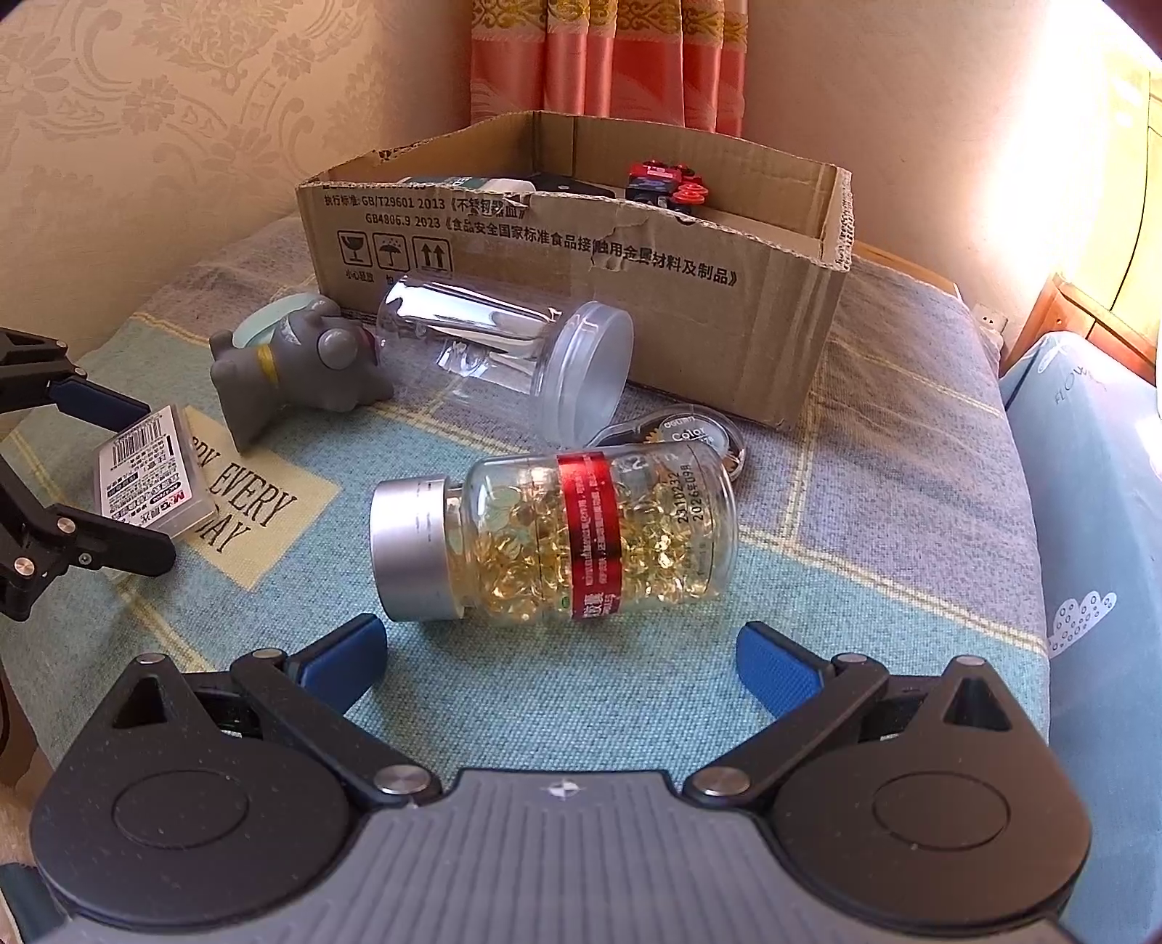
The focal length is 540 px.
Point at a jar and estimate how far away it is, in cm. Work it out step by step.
Position in the image: (619, 529)
Edges: (372, 555), (735, 519)
Apparent span = √((735 - 372)² + (555 - 519)²) = 365 px
True span ≈ 9.3 cm
Distance from the camera = focal length · true span / apparent span = 540 · 9.3 / 365 = 13.8 cm
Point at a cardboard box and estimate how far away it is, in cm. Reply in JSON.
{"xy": [732, 293], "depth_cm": 17.1}
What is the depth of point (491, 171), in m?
0.351
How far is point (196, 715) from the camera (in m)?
0.061
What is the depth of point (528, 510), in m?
0.133
